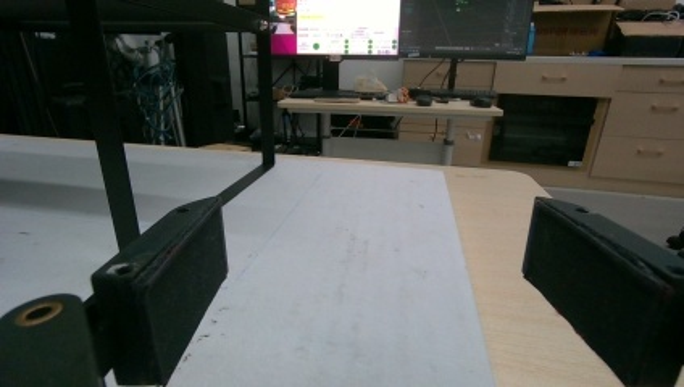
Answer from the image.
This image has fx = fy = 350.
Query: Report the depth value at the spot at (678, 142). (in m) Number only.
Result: 2.080
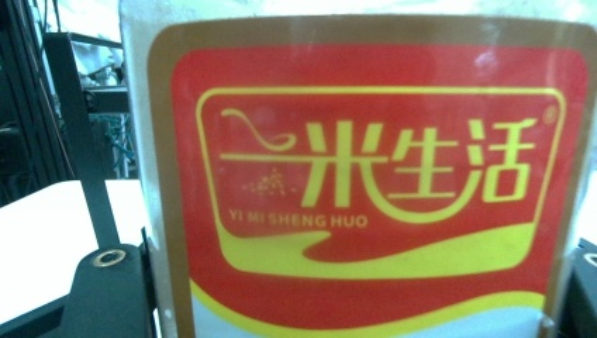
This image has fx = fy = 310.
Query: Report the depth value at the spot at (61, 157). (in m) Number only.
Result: 1.049
